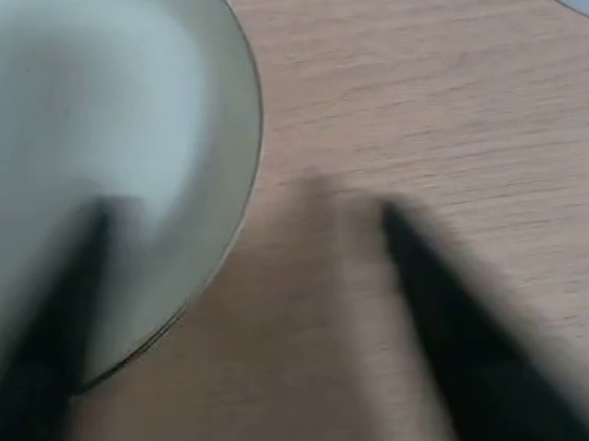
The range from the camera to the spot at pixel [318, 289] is 137 mm.
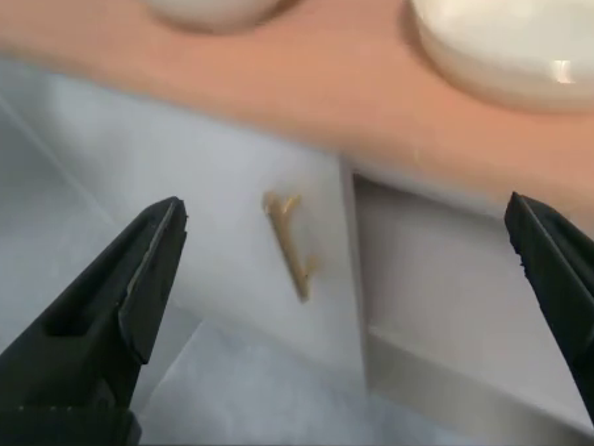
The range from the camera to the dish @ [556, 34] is 241 mm.
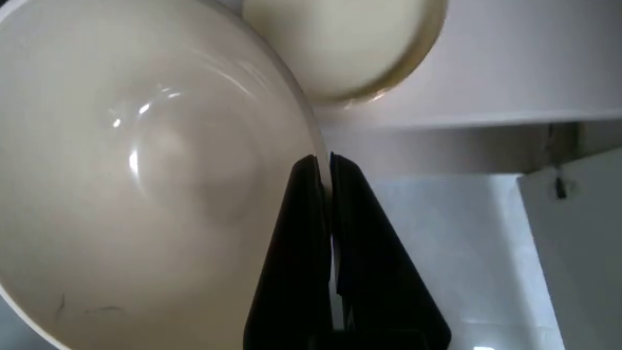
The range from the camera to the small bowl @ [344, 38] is 256 mm.
